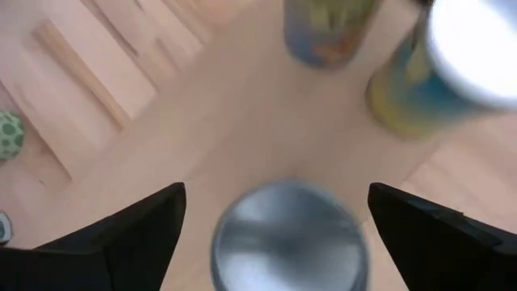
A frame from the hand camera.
Along the approach direction, how far must the gripper still advance to reach the can @ 325,27? I need it in inches.
3.0
Quick one: in the hand's frame, is the can @ 325,27 up or down from the tool line, and how far? I need it in inches.
up: 2.7
Side of the can @ 325,27 with respect to the end effector: left or right?
right
